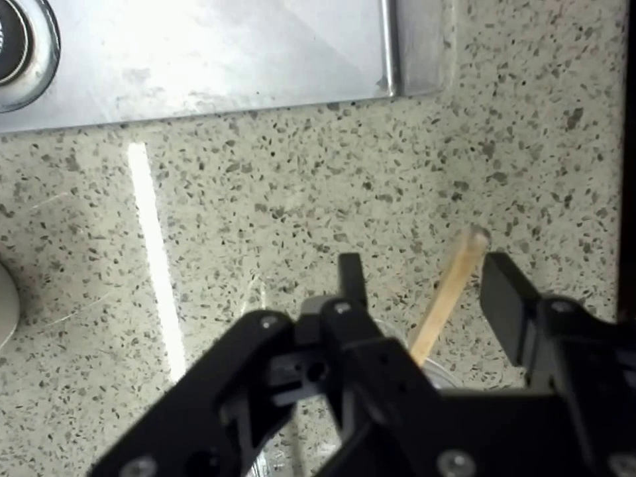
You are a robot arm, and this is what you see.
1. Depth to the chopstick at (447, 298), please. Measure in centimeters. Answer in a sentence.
The distance from the camera to the chopstick at (447, 298) is 14.4 cm.
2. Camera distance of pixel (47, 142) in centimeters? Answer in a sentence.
From where the picture was taken, pixel (47, 142) is about 24.3 cm away.
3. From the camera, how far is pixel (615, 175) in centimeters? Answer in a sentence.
The camera depth at pixel (615, 175) is 24.2 cm.
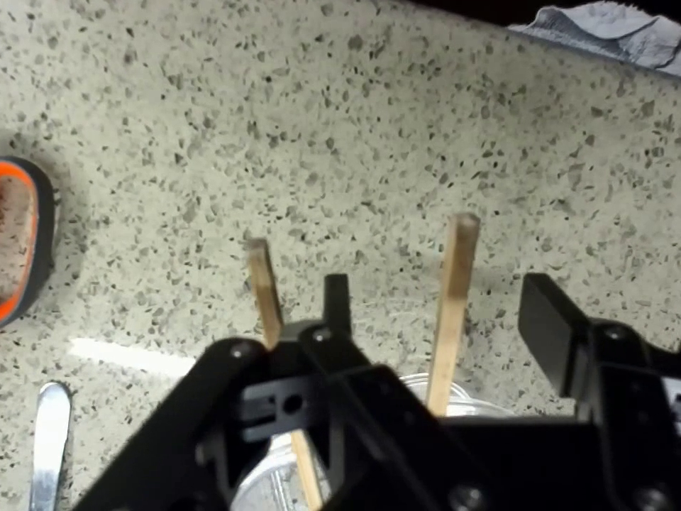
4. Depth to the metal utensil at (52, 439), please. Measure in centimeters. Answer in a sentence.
The distance from the camera to the metal utensil at (52, 439) is 23.2 cm.
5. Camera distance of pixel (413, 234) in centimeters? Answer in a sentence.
From where the picture was taken, pixel (413, 234) is about 22.0 cm away.
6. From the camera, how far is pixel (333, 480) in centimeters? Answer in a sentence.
The camera depth at pixel (333, 480) is 10.8 cm.
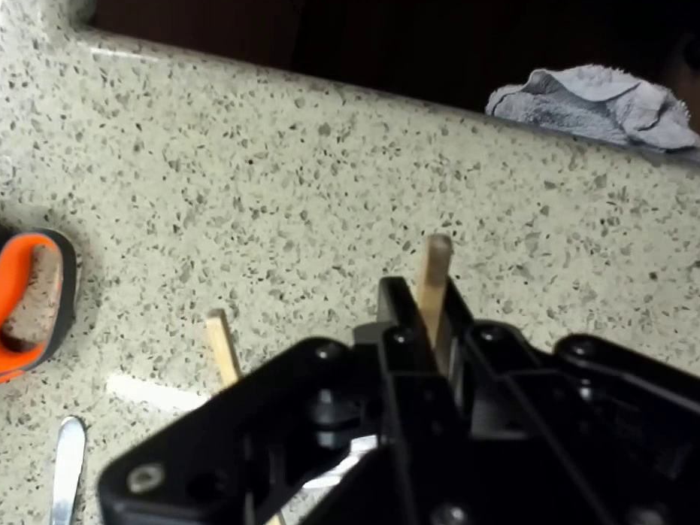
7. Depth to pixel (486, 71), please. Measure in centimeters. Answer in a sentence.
The distance from the camera to pixel (486, 71) is 104.2 cm.
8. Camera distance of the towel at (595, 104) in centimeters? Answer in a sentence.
From where the picture was taken, the towel at (595, 104) is about 33.9 cm away.
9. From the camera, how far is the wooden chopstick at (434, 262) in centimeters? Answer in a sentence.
The camera depth at the wooden chopstick at (434, 262) is 15.3 cm.
